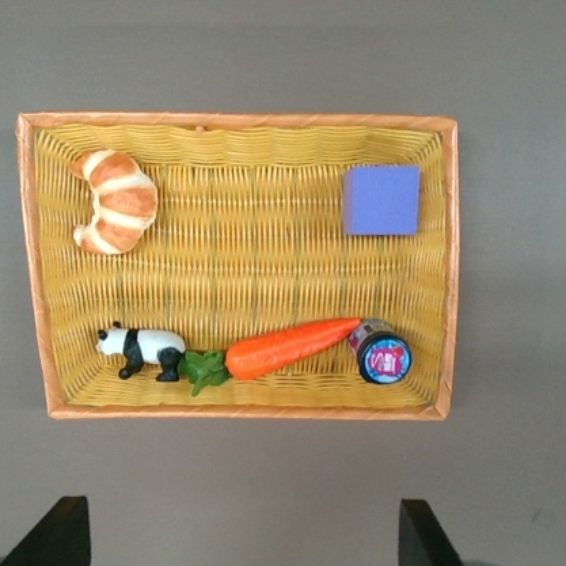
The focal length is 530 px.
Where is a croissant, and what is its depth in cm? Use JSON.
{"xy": [124, 190], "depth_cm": 48.6}
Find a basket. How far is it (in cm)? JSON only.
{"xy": [247, 254], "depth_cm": 54.5}
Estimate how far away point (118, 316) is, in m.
0.554
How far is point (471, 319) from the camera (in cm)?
56.4
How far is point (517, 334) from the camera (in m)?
0.568
